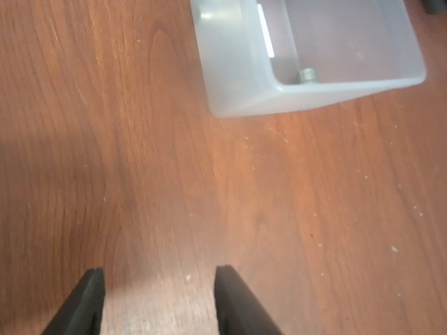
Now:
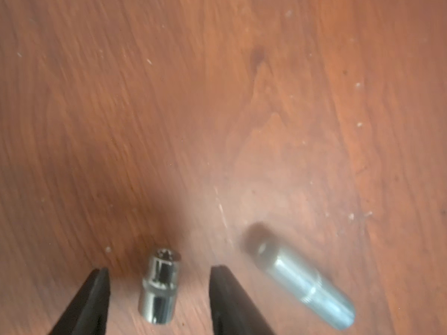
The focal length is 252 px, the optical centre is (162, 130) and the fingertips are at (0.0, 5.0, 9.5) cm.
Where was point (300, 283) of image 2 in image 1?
out of view
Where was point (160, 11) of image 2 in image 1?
[201, 181]
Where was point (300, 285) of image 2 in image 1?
out of view
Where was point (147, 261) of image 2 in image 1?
out of view
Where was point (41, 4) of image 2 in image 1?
[126, 166]
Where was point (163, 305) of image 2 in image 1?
out of view
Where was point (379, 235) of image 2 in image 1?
out of view
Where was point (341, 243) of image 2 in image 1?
out of view
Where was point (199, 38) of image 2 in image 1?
[224, 202]
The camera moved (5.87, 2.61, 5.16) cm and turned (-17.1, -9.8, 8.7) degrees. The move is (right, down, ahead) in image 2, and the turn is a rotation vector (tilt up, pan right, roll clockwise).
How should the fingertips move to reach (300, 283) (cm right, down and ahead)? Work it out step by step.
Match in image 1: out of view, so can't triangulate
Estimated depth: about 11.6 cm
Right of the camera: about 6.4 cm
Down from the camera: about 6.6 cm
Offset = (right, down, depth) - fingertips = (6.4, 6.6, 11.6) - (0.0, 5.0, 9.5) = (6.4, 1.6, 2.1) cm
Between the fingers? no
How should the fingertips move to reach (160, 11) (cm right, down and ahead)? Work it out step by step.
Match in image 1: (201, 181)
Lens distortion: small
Corrected for the turn = (201, 181) rotated by (17.1, 9.8, -8.7) degrees = (248, 96)
Disparity in x = 248 - 160 = 88 px
Pixels from centre = 248 - 162 = 86 px
Depth = (focal length * move right - pixels from centre * move ahead) / disparity = (252 * 5.87 - 86 * 5.16) / 88 = (1479.24 - 443.76) / 88 = 1035.48 / 88 = 11.8 cm
Right of the camera: about -0.1 cm
Down from the camera: about -5.3 cm
Offset = (right, down, depth) - fingertips = (-0.1, -5.3, 11.8) - (0.0, 5.0, 9.5) = (-0.1, -10.3, 2.3) cm
Between the fingers? no
